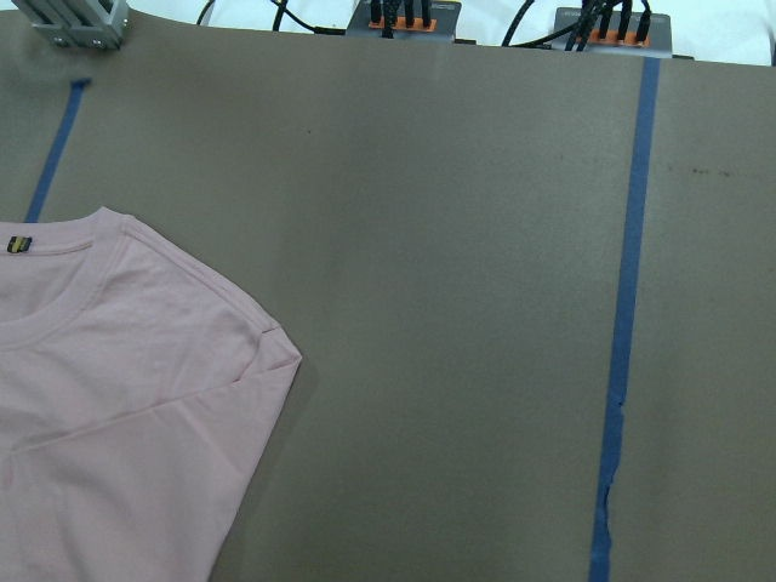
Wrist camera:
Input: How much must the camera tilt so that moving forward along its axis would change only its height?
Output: 17°
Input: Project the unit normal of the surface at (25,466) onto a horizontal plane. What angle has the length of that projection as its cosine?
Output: 88°
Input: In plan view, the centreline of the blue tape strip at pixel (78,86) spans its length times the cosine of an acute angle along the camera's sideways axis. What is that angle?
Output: 78°
